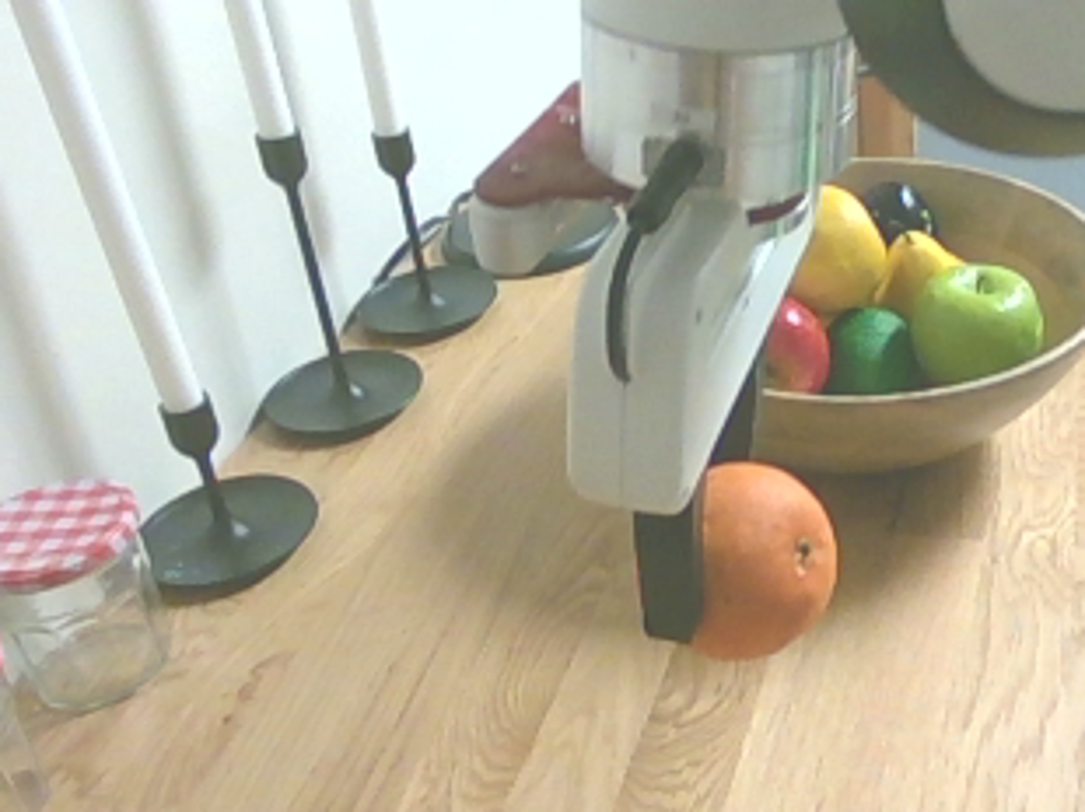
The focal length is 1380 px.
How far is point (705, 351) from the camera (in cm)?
40.2
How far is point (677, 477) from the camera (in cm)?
39.9
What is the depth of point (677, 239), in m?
0.39
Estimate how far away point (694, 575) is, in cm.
49.2
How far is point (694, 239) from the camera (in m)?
0.40
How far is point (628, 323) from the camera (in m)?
0.37
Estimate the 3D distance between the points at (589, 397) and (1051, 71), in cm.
16.3
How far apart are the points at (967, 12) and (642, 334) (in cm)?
13.5
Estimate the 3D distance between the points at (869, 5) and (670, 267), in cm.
10.2
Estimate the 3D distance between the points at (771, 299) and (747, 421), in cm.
6.7
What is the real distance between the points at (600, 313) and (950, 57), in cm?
12.9
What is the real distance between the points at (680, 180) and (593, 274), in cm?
3.8
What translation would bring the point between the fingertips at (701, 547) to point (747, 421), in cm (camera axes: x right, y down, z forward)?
1.8, -4.9, 0.3
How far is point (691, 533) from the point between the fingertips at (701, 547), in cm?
6.4
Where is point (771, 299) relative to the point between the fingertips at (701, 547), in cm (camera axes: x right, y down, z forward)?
2.7, -9.6, -4.4
